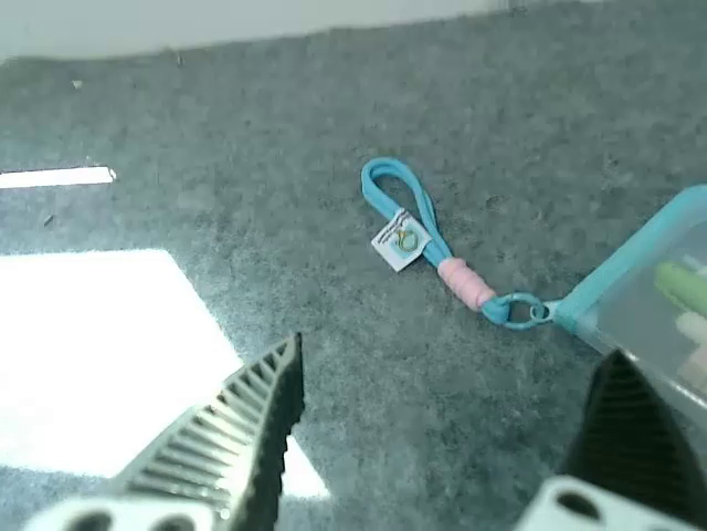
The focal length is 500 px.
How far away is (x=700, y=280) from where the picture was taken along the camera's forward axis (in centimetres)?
22.2

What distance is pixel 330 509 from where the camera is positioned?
0.202 meters

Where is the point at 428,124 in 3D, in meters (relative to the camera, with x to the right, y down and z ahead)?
(0.047, -0.091, 0.315)

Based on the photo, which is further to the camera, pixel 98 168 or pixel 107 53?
pixel 107 53

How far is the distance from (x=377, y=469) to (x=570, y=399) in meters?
0.086

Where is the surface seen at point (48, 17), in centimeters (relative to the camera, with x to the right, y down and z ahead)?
(-27.8, -22.9, 45.4)

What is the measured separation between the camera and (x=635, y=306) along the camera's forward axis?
0.731 feet

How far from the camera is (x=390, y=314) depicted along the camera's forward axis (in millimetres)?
245

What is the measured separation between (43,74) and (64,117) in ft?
0.257

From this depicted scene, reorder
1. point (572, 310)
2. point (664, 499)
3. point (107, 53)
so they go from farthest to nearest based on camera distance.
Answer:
point (107, 53), point (572, 310), point (664, 499)

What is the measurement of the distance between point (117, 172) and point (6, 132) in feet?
0.437

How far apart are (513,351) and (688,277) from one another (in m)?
0.085

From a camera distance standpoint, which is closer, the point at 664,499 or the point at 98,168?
the point at 664,499

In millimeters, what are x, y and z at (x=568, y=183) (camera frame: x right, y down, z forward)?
(117, -46, 272)

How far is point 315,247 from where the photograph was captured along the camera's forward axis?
0.276 metres

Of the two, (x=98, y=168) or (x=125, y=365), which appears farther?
(x=98, y=168)

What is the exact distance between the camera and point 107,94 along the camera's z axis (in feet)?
1.313

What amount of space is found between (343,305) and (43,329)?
17.1 centimetres

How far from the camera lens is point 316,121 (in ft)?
1.096

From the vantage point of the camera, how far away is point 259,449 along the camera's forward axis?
85 millimetres

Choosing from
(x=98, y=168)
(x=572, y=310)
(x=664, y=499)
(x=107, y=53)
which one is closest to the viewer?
(x=664, y=499)

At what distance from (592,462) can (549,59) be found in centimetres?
31.2

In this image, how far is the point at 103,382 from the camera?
254mm
